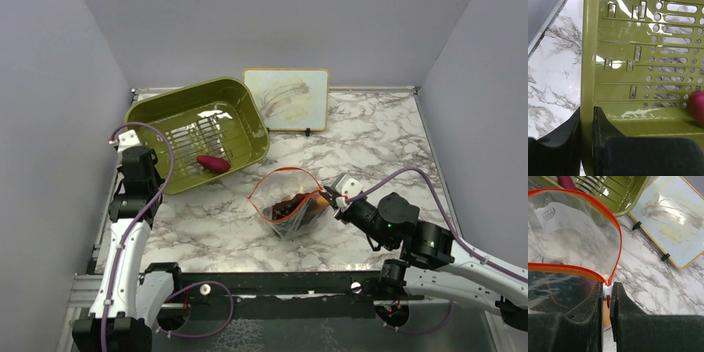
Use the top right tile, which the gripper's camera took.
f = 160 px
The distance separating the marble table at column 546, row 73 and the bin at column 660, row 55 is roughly 8.8 inches.
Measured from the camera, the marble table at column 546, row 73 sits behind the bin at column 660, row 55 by 3.1 inches.
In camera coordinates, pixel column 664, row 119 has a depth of 10.6 inches.
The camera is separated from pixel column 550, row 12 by 13.9 inches.
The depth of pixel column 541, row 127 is 11.7 inches.
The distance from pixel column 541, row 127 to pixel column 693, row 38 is 12.0 inches.
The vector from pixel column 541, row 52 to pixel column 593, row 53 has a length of 10.5 inches.
